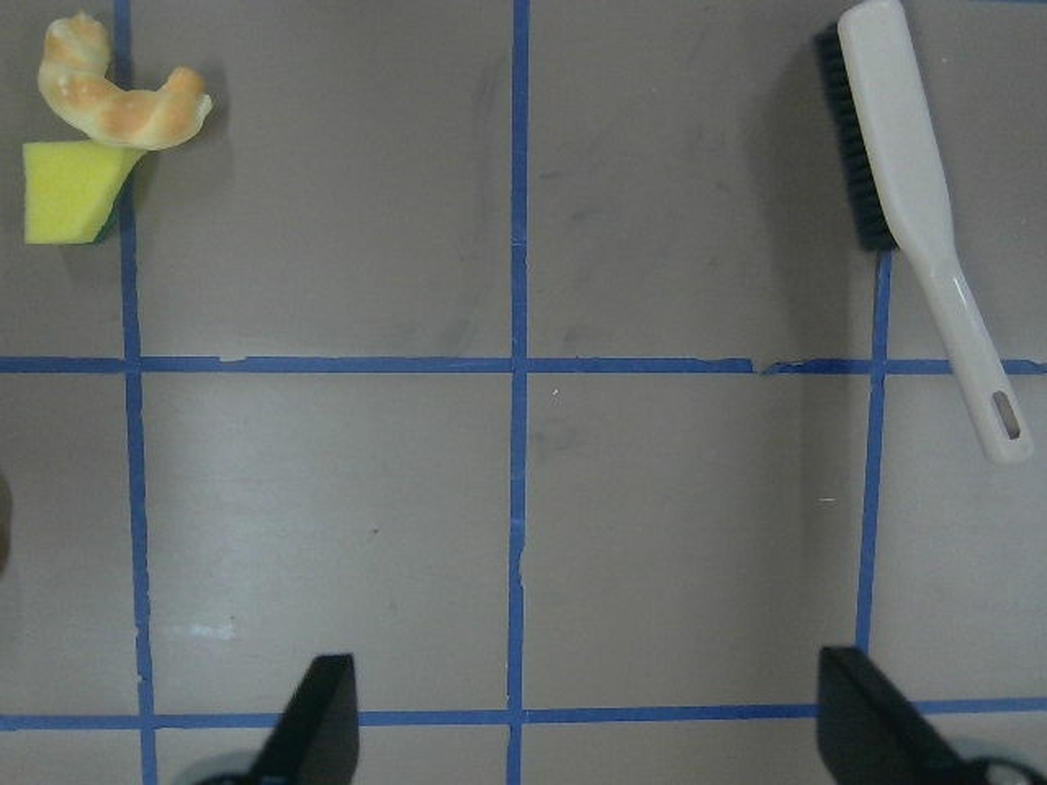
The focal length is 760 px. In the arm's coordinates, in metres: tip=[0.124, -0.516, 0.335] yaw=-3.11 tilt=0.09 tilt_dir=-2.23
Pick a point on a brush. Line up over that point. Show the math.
Brush: at (867, 58)
Going straight down, the gripper lands at: (522, 465)
Error right in the image ≈ 0.201 m
Error up in the image ≈ 0.236 m
Image right, in the arm's axes = (cos(yaw), sin(yaw)) = (cos(-3.11), sin(-3.11)) = (-1.000, -0.032)
Image up, in the arm's axes = (-sin(yaw), cos(yaw)) = (0.032, -1.000)
Move = error right × image right + error up × image up = 0.201 × (-1.000, -0.032) + 0.236 × (0.032, -1.000) = (-0.193, -0.242) m
Goal = tip + move = (0.124, -0.516) + (-0.193, -0.242) = (-0.069, -0.758) m
Length of the move = √((-0.193)² + (-0.242)²) = 0.310 m
Lined up before the move (within 0.02 m)? 0.310 ≥ 0.02, so no
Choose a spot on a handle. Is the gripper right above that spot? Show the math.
Handle: at (998, 417)
Going straight down, the gripper lands at: (522, 465)
Error right in the image ≈ 0.265 m
Error up in the image ≈ 0.029 m
Image right, in the arm's axes = (cos(yaw), sin(yaw)) = (cos(-3.11), sin(-3.11)) = (-1.000, -0.032)
Image up, in the arm's axes = (-sin(yaw), cos(yaw)) = (0.032, -1.000)
Move = error right × image right + error up × image up = 0.265 × (-1.000, -0.032) + 0.029 × (0.032, -1.000) = (-0.264, -0.037) m
Goal = tip + move = (0.124, -0.516) + (-0.264, -0.037) = (-0.140, -0.553) m
Length of the move = √((-0.264)² + (-0.037)²) = 0.267 m
Lined up (within 0.02 m)? 0.267 ≥ 0.02, so no
